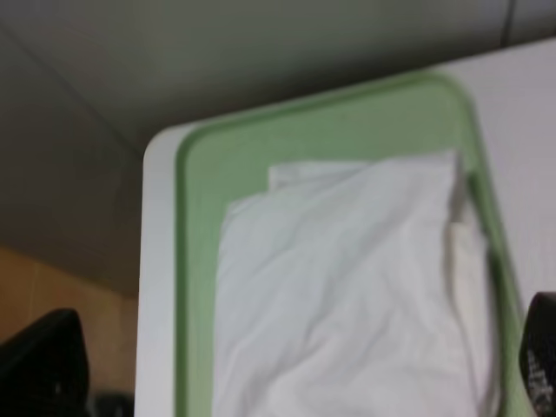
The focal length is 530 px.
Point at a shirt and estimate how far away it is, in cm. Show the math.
Pixel: (347, 296)
Edges: (216, 283), (491, 283)
Apparent size = 491 - 216 = 275 px
True size: about 20.5 cm
Distance = focal length * true size / apparent size = 530 * 20.5 / 275 = 39.5 cm
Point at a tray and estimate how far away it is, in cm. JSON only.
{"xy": [198, 261], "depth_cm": 44.2}
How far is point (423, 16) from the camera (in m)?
0.436
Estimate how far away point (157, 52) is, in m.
0.458
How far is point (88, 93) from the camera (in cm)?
50.7
